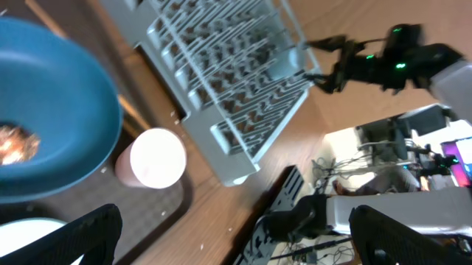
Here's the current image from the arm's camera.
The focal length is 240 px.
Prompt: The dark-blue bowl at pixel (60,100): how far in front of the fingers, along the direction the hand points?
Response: Projected onto the approach axis, the distance from the fingertips to the dark-blue bowl at pixel (60,100) comes to 23.2 centimeters.

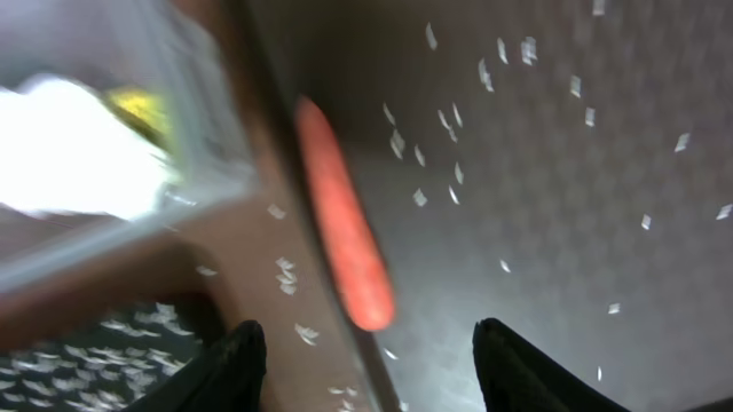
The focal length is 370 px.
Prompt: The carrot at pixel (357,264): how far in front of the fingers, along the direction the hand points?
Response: Projected onto the approach axis, the distance from the fingertips to the carrot at pixel (357,264) comes to 10.0 centimeters.

